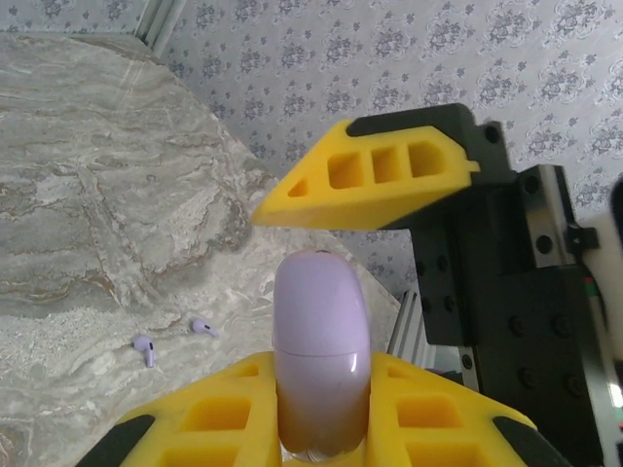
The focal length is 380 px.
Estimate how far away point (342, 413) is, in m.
0.072
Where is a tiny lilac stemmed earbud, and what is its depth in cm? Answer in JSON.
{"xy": [143, 344], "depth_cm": 37.4}
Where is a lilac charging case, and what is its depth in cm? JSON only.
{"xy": [321, 333], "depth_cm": 7.2}
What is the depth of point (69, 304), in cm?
36.1
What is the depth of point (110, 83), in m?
0.578
